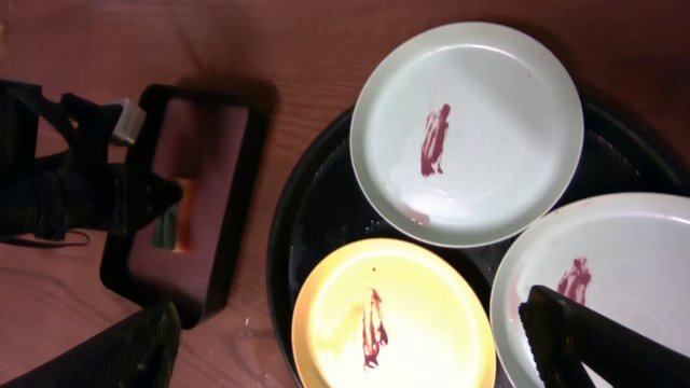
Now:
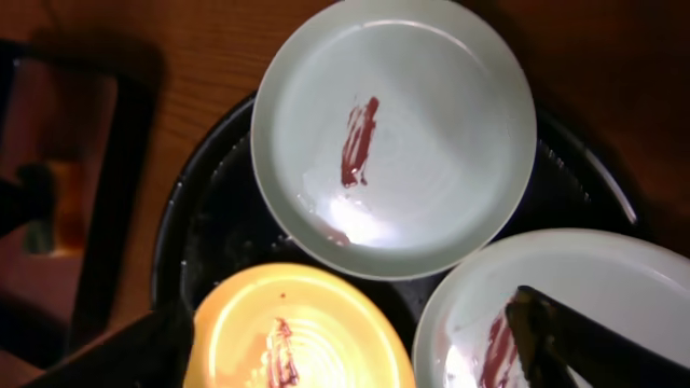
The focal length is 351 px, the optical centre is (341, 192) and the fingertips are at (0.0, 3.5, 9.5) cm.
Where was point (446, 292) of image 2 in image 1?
[515, 258]
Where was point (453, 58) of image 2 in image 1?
[511, 69]
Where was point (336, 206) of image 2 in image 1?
[418, 193]
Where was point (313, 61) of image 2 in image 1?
[397, 81]
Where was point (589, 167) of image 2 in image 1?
[634, 145]
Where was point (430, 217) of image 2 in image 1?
[500, 193]
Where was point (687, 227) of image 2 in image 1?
out of view
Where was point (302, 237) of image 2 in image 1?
[390, 217]
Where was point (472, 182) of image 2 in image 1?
[536, 160]
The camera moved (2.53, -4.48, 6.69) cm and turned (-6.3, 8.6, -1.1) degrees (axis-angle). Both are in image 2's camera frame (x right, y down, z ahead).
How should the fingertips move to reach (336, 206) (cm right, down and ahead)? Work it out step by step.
In image 1: (418, 193)
Lens distortion: small
With the camera's turn undone = (418, 193) rotated by (6.3, -8.6, 1.1) degrees = (365, 156)
Disparity in y = 156 - 206 = -50 px
Pixels from centre = 156 - 192 = -36 px
Depth = (focal length * move down - pixels from centre * move ahead) / disparity = (351 * (-4.48) - (-36) * 6.69) / (-50) = (-1572.48 - (-240.84)) / (-50) = -1331.64 / (-50) = 26.6 cm
Right of the camera = (x - centre x) * depth / focal length = (336 - 341) * 26.6 / 351 = -0.4 cm
Down from the camera = (y - centre y) * depth / focal length = (206 - 192) * 26.6 / 351 = 1.1 cm
Offset = (right, down, depth) - fingertips = (-0.4, 1.1, 26.6) - (0.0, 3.5, 9.5) = (-0.4, -2.4, 17.1) cm
Would the fingertips close on that exact spot? no
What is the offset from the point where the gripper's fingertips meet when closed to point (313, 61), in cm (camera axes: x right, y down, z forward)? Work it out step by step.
In image 1: (397, 81)
Lens distortion: small
With the camera's turn undone = (397, 81) rotated by (6.3, -8.6, 1.1) degrees = (348, 39)
Disparity in x = 348 - 313 = 35 px
Pixels from centre = 348 - 341 = 7 px
Depth = (focal length * move right - pixels from centre * move ahead) / disparity = (351 * 2.53 - 7 * 6.69) / 35 = (888.03 - 46.83) / 35 = 841.2 / 35 = 24.0 cm
Right of the camera = (x - centre x) * depth / focal length = (313 - 341) * 24.0 / 351 = -1.9 cm
Down from the camera = (y - centre y) * depth / focal length = (61 - 192) * 24.0 / 351 = -9.0 cm
Offset = (right, down, depth) - fingertips = (-1.9, -9.0, 24.0) - (0.0, 3.5, 9.5) = (-1.9, -12.5, 14.5) cm
Would the fingertips close on that exact spot? no
